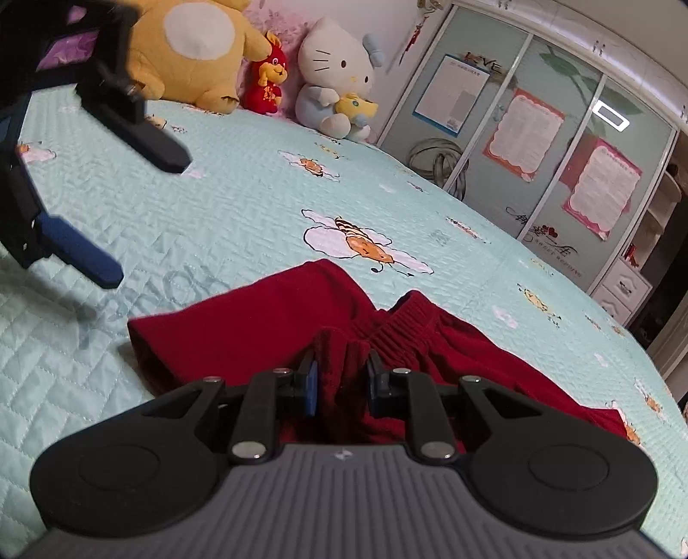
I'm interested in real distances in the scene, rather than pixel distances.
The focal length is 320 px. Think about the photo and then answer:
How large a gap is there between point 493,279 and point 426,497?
0.597 metres

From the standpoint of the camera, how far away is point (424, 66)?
2.212 m

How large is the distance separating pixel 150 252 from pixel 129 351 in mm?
110

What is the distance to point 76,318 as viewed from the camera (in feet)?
0.437

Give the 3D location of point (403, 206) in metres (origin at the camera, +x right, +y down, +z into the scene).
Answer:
(0.134, -0.176, 0.718)

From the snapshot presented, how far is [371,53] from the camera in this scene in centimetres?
133.0

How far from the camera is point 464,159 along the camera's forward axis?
7.459 feet

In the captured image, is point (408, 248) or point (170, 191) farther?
point (408, 248)

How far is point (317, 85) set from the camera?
123.7cm

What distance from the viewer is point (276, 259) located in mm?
290

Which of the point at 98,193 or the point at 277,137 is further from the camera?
the point at 277,137

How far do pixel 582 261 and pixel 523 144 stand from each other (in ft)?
3.235

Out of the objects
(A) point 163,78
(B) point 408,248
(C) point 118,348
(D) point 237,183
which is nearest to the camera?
(C) point 118,348

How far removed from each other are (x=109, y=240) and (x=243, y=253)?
119mm

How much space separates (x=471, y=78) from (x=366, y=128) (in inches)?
56.61

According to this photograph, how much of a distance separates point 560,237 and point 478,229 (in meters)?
1.516

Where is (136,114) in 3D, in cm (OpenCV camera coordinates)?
(-7.4, -6.0, 8.4)

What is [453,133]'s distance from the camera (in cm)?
226.1

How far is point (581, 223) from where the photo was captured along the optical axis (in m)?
1.867

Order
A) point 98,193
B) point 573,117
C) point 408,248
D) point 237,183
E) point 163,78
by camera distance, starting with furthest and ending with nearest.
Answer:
point 573,117 → point 163,78 → point 408,248 → point 237,183 → point 98,193

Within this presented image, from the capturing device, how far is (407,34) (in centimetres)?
186.6

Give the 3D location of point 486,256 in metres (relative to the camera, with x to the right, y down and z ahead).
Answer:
(0.340, -0.063, 0.716)

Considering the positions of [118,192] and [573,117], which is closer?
[118,192]
